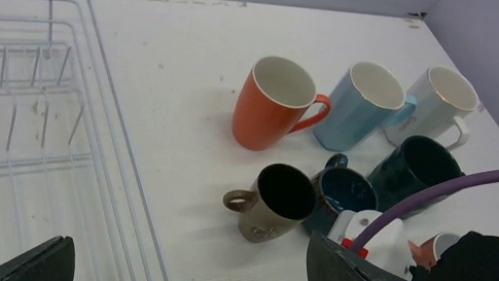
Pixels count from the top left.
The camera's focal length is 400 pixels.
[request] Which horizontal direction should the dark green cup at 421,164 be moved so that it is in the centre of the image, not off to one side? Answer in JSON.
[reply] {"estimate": "left"}
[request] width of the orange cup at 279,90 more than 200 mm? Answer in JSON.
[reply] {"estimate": false}
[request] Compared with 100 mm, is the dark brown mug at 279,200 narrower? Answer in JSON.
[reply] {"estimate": true}
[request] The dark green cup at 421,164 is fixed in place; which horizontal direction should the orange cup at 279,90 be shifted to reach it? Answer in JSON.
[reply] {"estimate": "right"}
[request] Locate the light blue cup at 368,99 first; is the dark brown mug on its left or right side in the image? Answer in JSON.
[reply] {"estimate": "left"}
